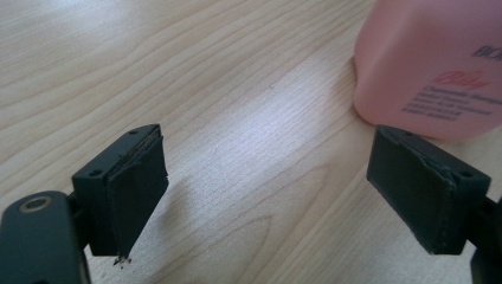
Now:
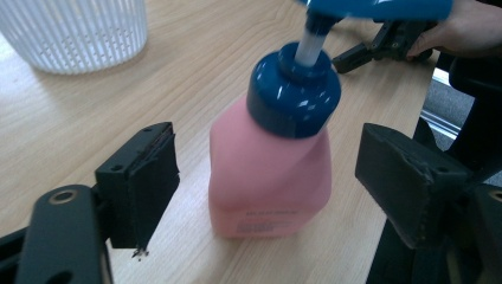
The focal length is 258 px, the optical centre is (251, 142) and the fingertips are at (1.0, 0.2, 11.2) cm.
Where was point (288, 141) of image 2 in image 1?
out of view
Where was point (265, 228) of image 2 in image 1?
[448, 113]
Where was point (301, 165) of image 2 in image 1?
out of view
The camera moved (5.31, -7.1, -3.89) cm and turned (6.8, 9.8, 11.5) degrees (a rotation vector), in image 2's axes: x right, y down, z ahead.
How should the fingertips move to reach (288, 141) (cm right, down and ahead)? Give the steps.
Match in image 1: out of view, so can't triangulate
Depth by eye ≈ 11.2 cm
Right of the camera = (x - centre x) · depth / focal length = (288 - 251) · 11.2 / 258 = 1.6 cm
Down from the camera = (y - centre y) · depth / focal length = (141 - 142) · 11.2 / 258 = 0.0 cm
From the fingertips = (right, down, depth) - fingertips = (1.6, 0.0, 11.2) - (1.0, 0.2, 11.2) = (0.6, -0.2, 0.0) cm
If I closed now, would that point be between the fingertips? yes
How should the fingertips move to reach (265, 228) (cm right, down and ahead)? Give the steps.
Match in image 1: (448, 113)
Lens distortion: small
With the camera's turn undone = (448, 113) rotated by (-6.8, -9.8, -11.5) degrees = (378, 115)
Disparity in x = 378 - 265 = 113 px
Pixels from centre = 378 - 251 = 127 px
Depth = (focal length · move right - pixels from centre · move ahead) / disparity = (258 · 5.31 - 127 · (-3.89)) / 113 = (1369.98 - (-494.03)) / 113 = 1864.01 / 113 = 16.5 cm
Right of the camera = (x - centre x) · depth / focal length = (265 - 251) · 16.5 / 258 = 0.9 cm
Down from the camera = (y - centre y) · depth / focal length = (228 - 142) · 16.5 / 258 = 5.5 cm
From the fingertips = (right, down, depth) - fingertips = (0.9, 5.5, 16.5) - (1.0, 0.2, 11.2) = (-0.1, 5.3, 5.3) cm
If I closed now, would that point be between the fingertips? no
